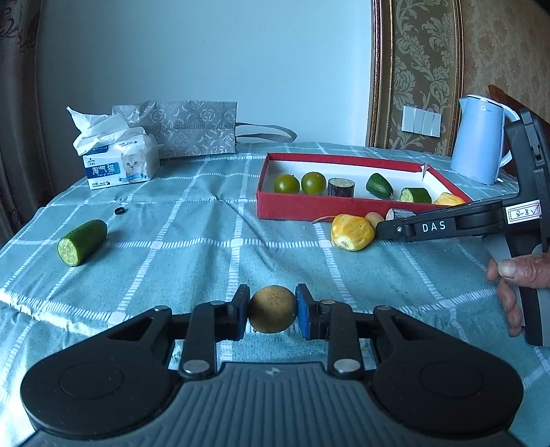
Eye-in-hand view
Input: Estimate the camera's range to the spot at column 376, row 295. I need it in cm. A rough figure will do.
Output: roughly 20 centimetres
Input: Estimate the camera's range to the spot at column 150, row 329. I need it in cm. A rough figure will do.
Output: roughly 7 centimetres
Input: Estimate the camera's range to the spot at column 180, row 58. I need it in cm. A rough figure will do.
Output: roughly 65 centimetres
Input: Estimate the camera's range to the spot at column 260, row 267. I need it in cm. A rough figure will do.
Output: roughly 22 centimetres
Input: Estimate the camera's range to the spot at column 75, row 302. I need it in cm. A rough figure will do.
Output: roughly 17 centimetres
